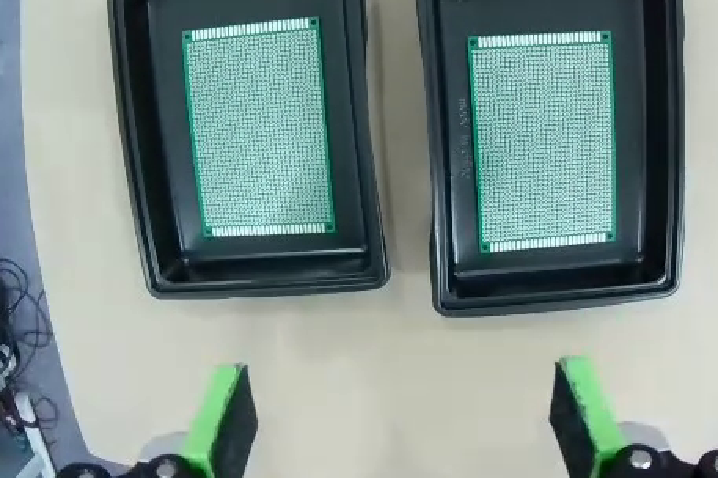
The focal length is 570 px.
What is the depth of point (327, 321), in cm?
33.4
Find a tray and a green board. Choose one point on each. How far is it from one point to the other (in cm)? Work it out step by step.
Tray: at (556, 14), depth ≈ 28.7 cm
Green board: at (544, 88), depth ≈ 29.7 cm
Gap across the image ≈ 4.0 cm
Depth gap = 29.7 - 28.7 = 1.0 cm
Total distance = √(gap across the image² + depth gap²) = √(4.0² + 1.0²) = 4.1 cm
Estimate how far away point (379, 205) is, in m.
0.286
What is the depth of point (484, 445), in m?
0.352
